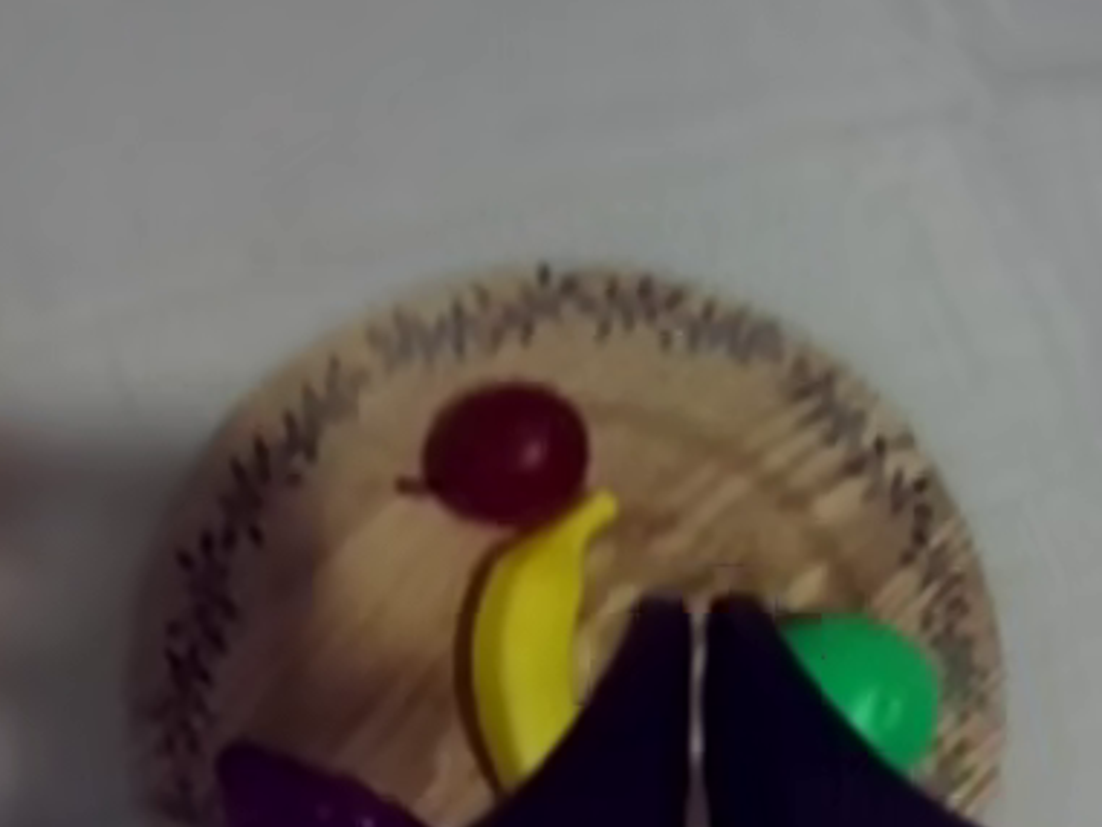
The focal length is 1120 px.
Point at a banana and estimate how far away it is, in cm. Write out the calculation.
Position in the image: (530, 597)
Endpoints: (476, 624), (575, 644)
Size in pixels = √((575 − 476)² + (644 − 624)²) = 101 px
Real size ≈ 3.4 cm
Depth = focal length × real size / size in pixels = 1120 × 3.4 / 101 = 37.7 cm
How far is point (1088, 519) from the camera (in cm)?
45.8
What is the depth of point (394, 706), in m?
0.376
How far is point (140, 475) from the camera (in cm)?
36.7
